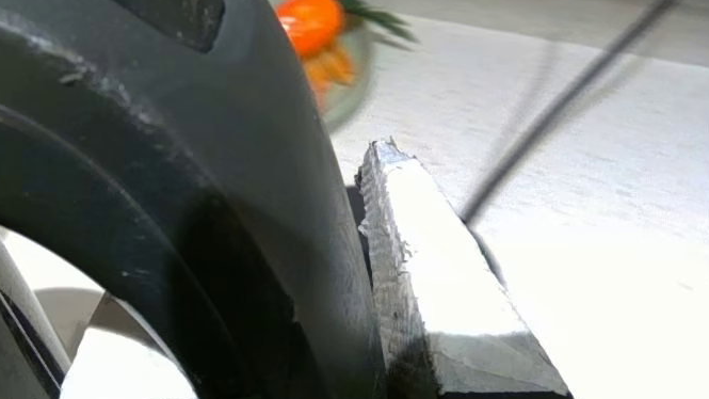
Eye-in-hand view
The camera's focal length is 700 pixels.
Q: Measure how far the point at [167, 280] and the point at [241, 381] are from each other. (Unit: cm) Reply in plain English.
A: Straight line: 1.5 cm.
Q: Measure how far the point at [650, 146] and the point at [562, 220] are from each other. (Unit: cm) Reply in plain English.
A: Straight line: 10.3 cm.
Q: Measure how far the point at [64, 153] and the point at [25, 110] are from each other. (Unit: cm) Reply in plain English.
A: Straight line: 0.5 cm.
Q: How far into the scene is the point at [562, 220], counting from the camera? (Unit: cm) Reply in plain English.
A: Its depth is about 47.4 cm.
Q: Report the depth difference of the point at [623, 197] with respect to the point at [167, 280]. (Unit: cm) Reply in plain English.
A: It's 43.0 cm deeper.
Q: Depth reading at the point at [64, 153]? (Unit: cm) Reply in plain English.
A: The depth is 5.8 cm.
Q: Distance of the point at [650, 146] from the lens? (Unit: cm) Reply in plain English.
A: I'd say 52.7 cm.
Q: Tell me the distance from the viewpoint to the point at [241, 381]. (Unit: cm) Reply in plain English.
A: It's 7.2 cm away.
